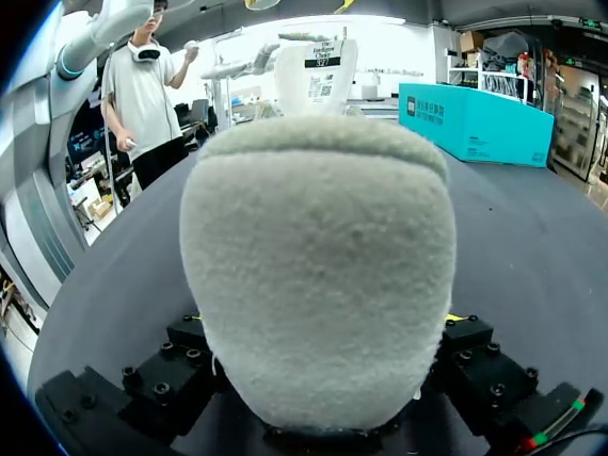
<question>What distance separates pixel (315, 35) from the camera (cm)? Answer in JSON.</question>
<answer>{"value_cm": 113.3}</answer>
<question>What distance separates pixel (441, 132) from the camera (cm)? Answer in JSON.</question>
<answer>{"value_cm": 37.2}</answer>
<question>What distance separates pixel (513, 149) from the camera (cm)? Answer in JSON.</question>
<answer>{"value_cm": 28.4}</answer>
<question>What distance separates pixel (434, 220) from the camera (cm)? Answer in JSON.</question>
<answer>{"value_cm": 4.1}</answer>
<question>What distance separates pixel (227, 109) from the camera (cm)? Answer in JSON.</question>
<answer>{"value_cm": 185.1}</answer>
<question>What distance separates pixel (422, 60) from the camera (cm)? Answer in JSON.</question>
<answer>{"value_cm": 294.4}</answer>
